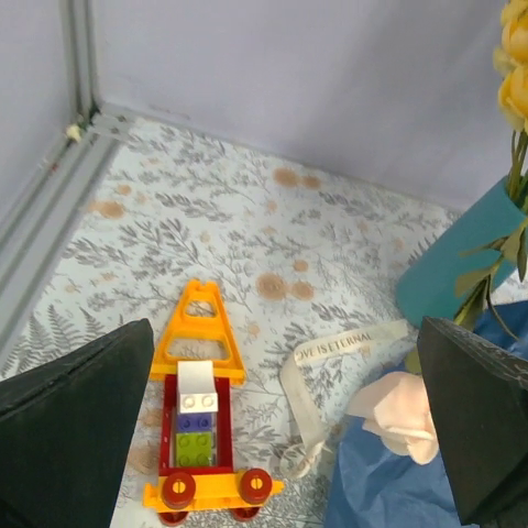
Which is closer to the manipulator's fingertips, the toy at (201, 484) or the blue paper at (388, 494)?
The toy

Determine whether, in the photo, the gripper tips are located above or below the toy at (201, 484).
Above

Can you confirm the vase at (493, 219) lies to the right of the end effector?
Yes

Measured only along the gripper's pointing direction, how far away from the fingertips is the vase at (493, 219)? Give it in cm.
Roughly 26.7 centimetres

